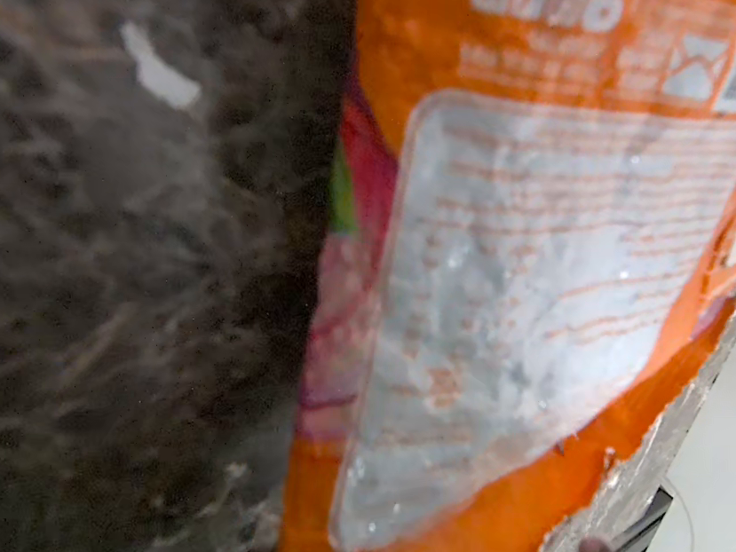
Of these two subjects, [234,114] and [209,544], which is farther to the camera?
[209,544]

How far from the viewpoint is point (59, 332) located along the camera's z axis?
0.226 feet

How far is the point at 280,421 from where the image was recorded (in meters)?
0.100

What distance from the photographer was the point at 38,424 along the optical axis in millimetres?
72

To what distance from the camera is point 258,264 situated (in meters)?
0.083

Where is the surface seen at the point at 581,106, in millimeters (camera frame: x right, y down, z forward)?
(23, -17, 59)

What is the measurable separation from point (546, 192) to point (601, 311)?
0.084ft

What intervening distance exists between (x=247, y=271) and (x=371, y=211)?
0.093 ft

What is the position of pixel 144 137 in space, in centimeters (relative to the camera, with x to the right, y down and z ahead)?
(-2.3, -1.4, 6.5)

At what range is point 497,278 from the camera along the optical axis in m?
0.066

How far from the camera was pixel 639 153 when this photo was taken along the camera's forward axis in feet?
0.223

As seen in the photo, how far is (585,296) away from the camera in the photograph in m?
0.077

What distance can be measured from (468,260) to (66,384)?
0.047 metres

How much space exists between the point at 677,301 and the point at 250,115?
7.3cm

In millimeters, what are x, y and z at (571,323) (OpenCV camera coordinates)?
(27, 6, 78)

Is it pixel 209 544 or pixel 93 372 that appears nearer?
pixel 93 372

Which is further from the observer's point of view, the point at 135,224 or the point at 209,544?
the point at 209,544

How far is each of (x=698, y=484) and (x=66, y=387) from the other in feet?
1.558

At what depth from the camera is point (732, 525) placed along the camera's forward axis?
1.371ft

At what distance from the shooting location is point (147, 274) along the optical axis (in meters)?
0.072

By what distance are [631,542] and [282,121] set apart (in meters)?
0.415
